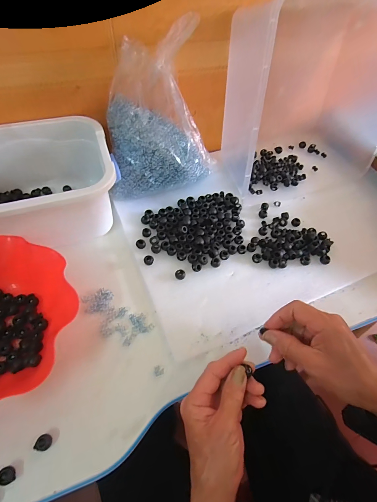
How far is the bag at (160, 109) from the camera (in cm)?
43.4
